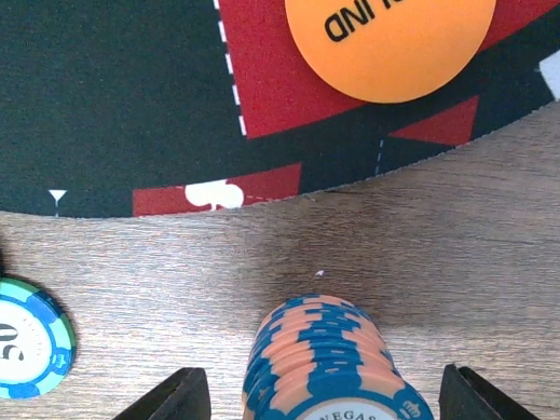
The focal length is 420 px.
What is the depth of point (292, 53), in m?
0.104
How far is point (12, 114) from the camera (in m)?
0.108
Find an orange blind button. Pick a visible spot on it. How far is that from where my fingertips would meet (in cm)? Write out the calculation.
Where the fingertips would meet: pixel (324, 392), depth ≈ 9.5 cm
Orange blind button: pixel (391, 25), depth ≈ 9.8 cm
Forward = object depth - fingertip depth = 9.8 - 9.5 = 0.3 cm
Right of the fingertips ≈ 1.6 cm
Down from the fingertips ≈ -8.5 cm
Straight-line distance = sqrt(forward^2 + right^2 + down^2) = sqrt(0.3^2 + 1.6^2 + (-8.5)^2) = 8.7 cm
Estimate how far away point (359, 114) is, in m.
0.108
